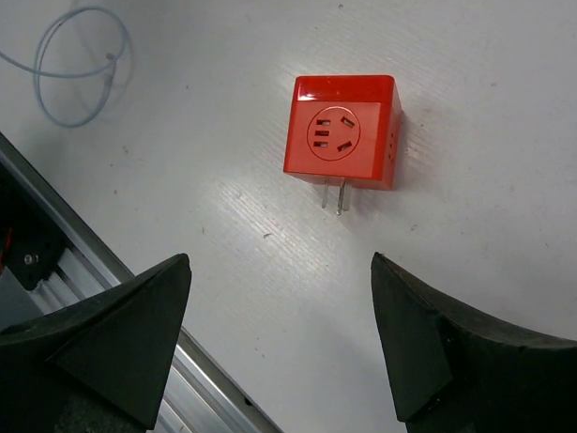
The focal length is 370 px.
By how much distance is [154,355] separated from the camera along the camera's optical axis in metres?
0.113

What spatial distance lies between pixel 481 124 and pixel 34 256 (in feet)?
1.355

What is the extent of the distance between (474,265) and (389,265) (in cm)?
13.5

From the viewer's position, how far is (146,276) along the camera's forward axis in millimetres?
118

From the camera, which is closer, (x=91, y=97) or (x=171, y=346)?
(x=171, y=346)

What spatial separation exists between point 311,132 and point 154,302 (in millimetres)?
137

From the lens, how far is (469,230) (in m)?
0.235

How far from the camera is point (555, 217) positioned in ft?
0.715

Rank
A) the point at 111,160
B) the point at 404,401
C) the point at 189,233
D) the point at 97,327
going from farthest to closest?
the point at 111,160 > the point at 189,233 > the point at 404,401 > the point at 97,327

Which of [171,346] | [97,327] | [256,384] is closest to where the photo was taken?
[97,327]

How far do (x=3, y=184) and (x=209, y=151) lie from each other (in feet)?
0.803

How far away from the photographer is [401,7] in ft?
0.843

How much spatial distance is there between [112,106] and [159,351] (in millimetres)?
308

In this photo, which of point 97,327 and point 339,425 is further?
point 339,425

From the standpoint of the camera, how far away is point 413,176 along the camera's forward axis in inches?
9.82

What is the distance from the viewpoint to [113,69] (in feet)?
1.167

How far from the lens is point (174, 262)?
0.440 ft

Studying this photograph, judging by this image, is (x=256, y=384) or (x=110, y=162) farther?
(x=110, y=162)

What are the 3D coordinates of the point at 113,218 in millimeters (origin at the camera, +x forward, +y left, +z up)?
(347, 165, -2)

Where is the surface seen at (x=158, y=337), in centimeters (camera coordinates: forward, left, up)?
(11.6, 4.1, -3.8)

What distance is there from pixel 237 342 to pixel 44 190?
0.862 feet

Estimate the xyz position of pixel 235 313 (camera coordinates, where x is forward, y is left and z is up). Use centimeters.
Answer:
(29.5, 4.3, -7.7)

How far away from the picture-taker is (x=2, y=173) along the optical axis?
396 millimetres
